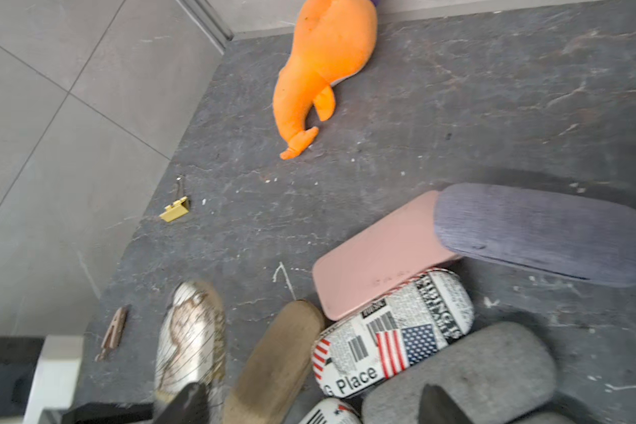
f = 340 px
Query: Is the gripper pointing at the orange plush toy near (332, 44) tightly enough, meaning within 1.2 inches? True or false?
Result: false
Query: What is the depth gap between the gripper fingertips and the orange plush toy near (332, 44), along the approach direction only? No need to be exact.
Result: 17 inches
